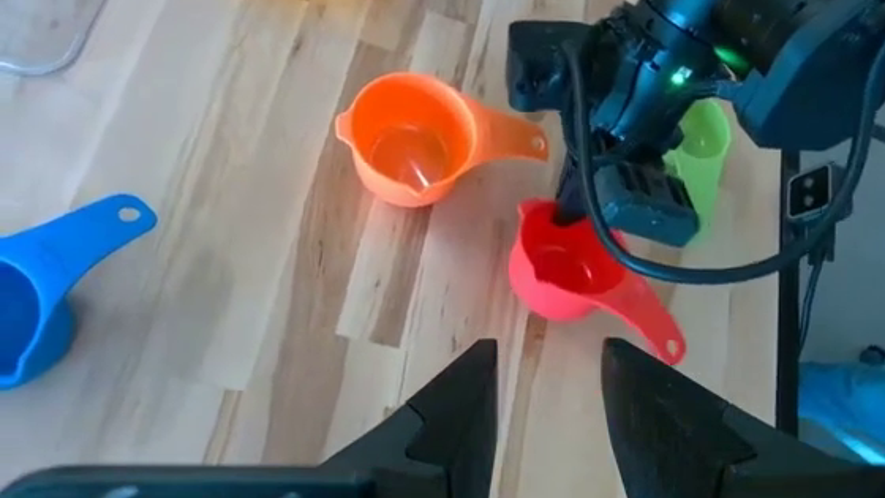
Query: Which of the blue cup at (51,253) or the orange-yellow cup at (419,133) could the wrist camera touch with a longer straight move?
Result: the orange-yellow cup
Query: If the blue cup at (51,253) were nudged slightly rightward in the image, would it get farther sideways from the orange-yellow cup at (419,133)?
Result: no
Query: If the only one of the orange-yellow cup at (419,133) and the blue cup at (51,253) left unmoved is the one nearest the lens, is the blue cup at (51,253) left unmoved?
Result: yes
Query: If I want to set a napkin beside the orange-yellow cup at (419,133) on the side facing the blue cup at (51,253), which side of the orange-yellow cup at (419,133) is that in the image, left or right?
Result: left
